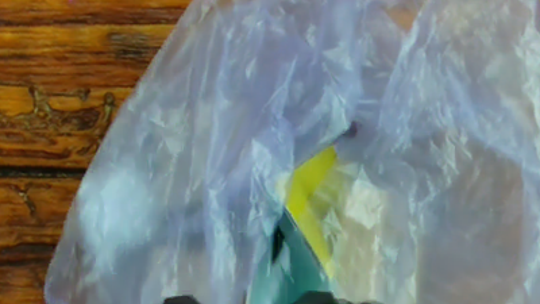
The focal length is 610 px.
Point (19, 261) is at a depth of 0.407 m.
Point (27, 23) appears at a camera distance of 0.404 m.
The actual distance between point (3, 152) and point (46, 157) is close to 0.029 m.
The actual distance between point (19, 261) and point (54, 243) is close to 0.026 m.
A straight line from point (24, 79) to point (27, 23) would be 0.037 m long.
